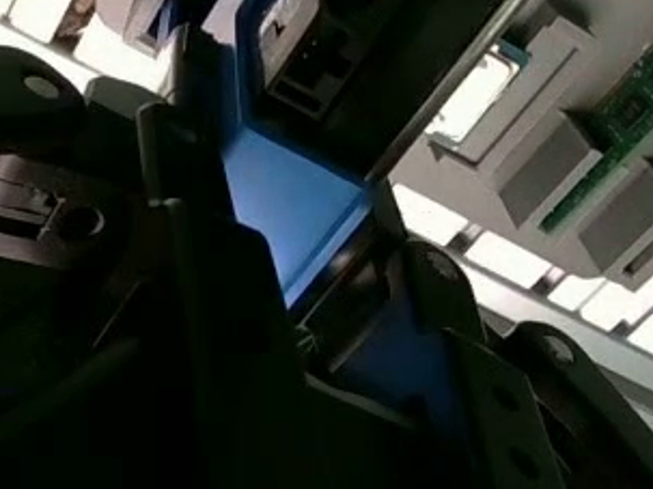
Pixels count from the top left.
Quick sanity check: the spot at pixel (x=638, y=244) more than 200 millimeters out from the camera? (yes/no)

Yes.

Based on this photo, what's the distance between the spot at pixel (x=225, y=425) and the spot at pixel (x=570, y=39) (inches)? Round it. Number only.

9

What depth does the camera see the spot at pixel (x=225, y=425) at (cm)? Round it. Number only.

7

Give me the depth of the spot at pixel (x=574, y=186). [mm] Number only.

279

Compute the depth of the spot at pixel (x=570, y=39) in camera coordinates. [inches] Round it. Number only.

10

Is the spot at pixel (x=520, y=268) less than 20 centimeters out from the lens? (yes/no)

No.

